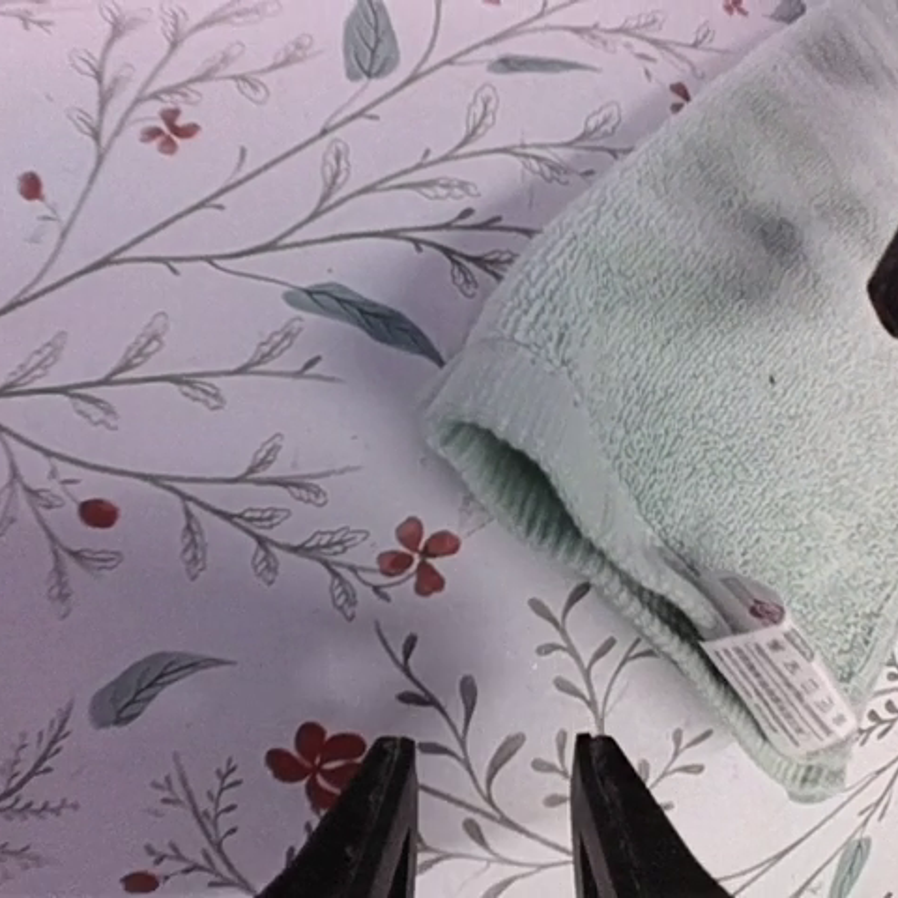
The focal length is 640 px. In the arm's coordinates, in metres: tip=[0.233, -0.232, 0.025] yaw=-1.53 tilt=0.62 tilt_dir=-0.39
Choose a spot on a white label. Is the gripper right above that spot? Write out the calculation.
White label: pixel (781, 678)
Spot straight below the gripper: (459, 717)
Gap right in the image: about 0.048 m
Gap up in the image: about 0.011 m
Image right, in the arm's axes = (cos(yaw), sin(yaw)) = (cos(-1.53), sin(-1.53)) = (0.041, -0.999)
Image up, in the arm's axes = (-sin(yaw), cos(yaw)) = (0.999, 0.041)
Move = gap right * image right + gap up * image up = 0.048 * (0.041, -0.999) + 0.011 * (0.999, 0.041) = (0.013, -0.048) m
Goal = tip + move = (0.233, -0.232) + (0.013, -0.048) = (0.246, -0.280) m
Length of the move = sqrt(0.013^2 + (-0.048)^2) = 0.050 m
Lined up (within 0.02 m)? 0.050 >= 0.02, so no
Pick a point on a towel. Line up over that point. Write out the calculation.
Towel: pixel (680, 401)
Spot straight below the gripper: (459, 717)
Gap right in the image: about 0.042 m
Gap up in the image: about 0.062 m
Image right, in the arm's axes = (cos(yaw), sin(yaw)) = (cos(-1.53), sin(-1.53)) = (0.041, -0.999)
Image up, in the arm's axes = (-sin(yaw), cos(yaw)) = (0.999, 0.041)
Move = gap right * image right + gap up * image up = 0.042 * (0.041, -0.999) + 0.062 * (0.999, 0.041) = (0.064, -0.039) m
Goal = tip + move = (0.233, -0.232) + (0.064, -0.039) = (0.297, -0.271) m
Length of the move = sqrt(0.064^2 + (-0.039)^2) = 0.075 m
Already lined up (within 0.02 m)? 0.075 >= 0.02, so no
